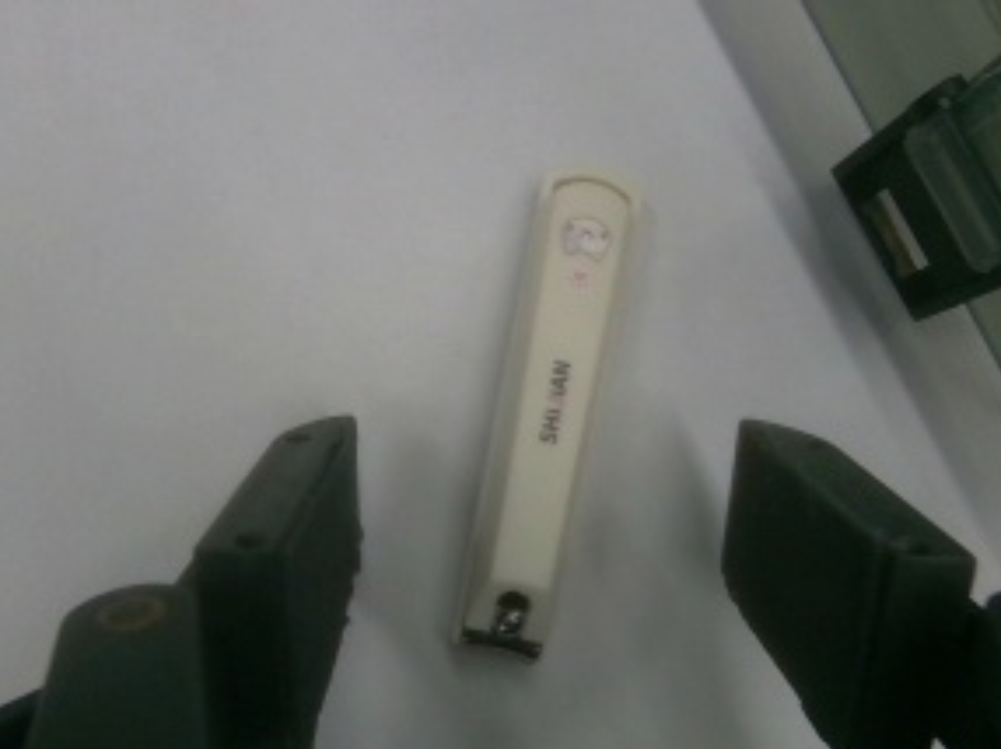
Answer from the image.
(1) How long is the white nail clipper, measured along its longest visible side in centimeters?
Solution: 7 cm
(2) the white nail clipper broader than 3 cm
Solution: no
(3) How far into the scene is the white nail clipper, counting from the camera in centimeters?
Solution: 11 cm
